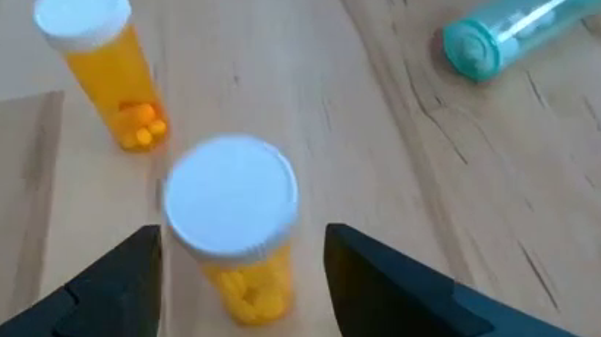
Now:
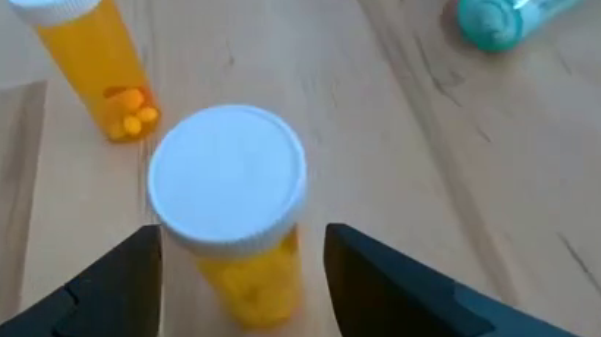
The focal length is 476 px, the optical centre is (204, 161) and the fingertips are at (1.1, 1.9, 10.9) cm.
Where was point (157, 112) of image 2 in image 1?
[166, 124]
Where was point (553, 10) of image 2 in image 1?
[530, 44]
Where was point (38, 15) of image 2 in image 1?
[66, 43]
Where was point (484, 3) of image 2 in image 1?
[467, 36]
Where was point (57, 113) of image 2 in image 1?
[73, 122]
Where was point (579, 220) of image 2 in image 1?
[540, 237]
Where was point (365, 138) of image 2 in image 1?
[355, 155]
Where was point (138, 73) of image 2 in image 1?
[150, 90]
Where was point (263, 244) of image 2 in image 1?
[259, 255]
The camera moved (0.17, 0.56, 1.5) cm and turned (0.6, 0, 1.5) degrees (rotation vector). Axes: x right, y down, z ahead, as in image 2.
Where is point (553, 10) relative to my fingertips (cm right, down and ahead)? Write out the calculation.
Match in image 1: (530, 44)
Lens distortion: small
Without the rotation = (530, 44) rotated by (-0.6, 0, -1.5) degrees = (526, 41)
Shift in y = 41 - 10 = 31 px
Pixels from centre = 41 - 161 = -120 px
Depth = (focal length * move down - pixels from centre * move ahead) / shift = (476 * 0.56 - (-120) * 1.5) / 31 = (266.56 - (-180)) / 31 = 446.56 / 31 = 14.4 cm
Right of the camera = (x - centre x) * depth / focal length = (553 - 204) * 14.4 / 476 = 10.6 cm
Down from the camera = (y - centre y) * depth / focal length = (10 - 161) * 14.4 / 476 = -4.6 cm
Offset = (right, down, depth) - fingertips = (10.6, -4.6, 14.4) - (1.1, 1.9, 10.9) = (9.5, -6.5, 3.5) cm
Would closing now pinch that exact spot? no
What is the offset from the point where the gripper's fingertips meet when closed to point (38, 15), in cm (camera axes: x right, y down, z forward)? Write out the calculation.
Match in image 1: (66, 43)
Lens distortion: small
Without the rotation = (66, 43) rotated by (-0.6, 0, -1.5) degrees = (63, 52)
Shift in y = 52 - 15 = 37 px
Pixels from centre = 52 - 161 = -109 px
Depth = (focal length * move down - pixels from centre * move ahead) / shift = (476 * 0.56 - (-109) * 1.5) / 37 = (266.56 - (-163.5)) / 37 = 430.06 / 37 = 11.6 cm
Right of the camera = (x - centre x) * depth / focal length = (38 - 204) * 11.6 / 476 = -4.0 cm
Down from the camera = (y - centre y) * depth / focal length = (15 - 161) * 11.6 / 476 = -3.6 cm
Offset = (right, down, depth) - fingertips = (-4.0, -3.6, 11.6) - (1.1, 1.9, 10.9) = (-5.1, -5.5, 0.7) cm
Would closing now pinch that exact spot? no
